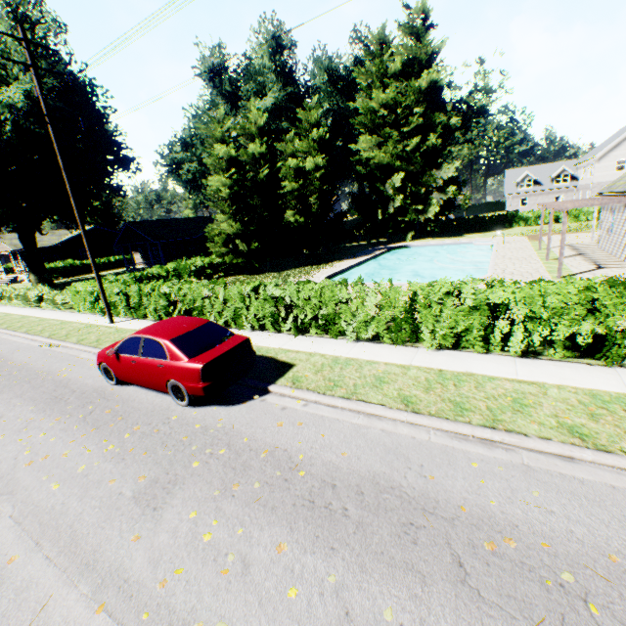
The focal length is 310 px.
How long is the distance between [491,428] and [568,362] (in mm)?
3395

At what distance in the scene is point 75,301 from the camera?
18.8 meters

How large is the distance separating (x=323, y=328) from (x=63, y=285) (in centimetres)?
3744

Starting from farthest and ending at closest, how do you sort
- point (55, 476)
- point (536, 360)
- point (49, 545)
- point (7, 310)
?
point (7, 310), point (536, 360), point (55, 476), point (49, 545)

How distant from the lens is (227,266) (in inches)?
1093

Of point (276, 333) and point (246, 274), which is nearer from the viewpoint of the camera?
point (276, 333)

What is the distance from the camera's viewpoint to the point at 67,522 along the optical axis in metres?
4.54

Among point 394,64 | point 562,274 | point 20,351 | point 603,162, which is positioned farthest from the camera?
point 603,162

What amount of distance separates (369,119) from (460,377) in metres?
38.9

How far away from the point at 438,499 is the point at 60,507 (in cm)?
565

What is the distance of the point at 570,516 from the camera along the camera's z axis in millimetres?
3818

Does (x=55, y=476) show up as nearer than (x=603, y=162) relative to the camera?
Yes

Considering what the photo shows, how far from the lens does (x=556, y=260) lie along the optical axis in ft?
59.9

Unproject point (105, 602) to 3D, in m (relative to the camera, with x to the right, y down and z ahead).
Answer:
(-2.30, 3.20, 3.47)

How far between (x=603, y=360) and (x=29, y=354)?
18.6 m

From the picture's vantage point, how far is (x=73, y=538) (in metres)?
4.28

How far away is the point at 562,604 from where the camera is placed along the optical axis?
301cm

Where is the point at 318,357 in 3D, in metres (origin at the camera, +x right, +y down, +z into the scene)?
(0.15, 1.25, 8.80)

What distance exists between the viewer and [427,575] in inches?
133

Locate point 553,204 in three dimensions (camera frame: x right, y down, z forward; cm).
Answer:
(1244, -560, 1622)

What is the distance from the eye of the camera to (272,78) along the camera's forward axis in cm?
3384

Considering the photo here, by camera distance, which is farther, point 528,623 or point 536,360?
point 536,360

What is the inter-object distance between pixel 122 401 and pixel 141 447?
7.81ft
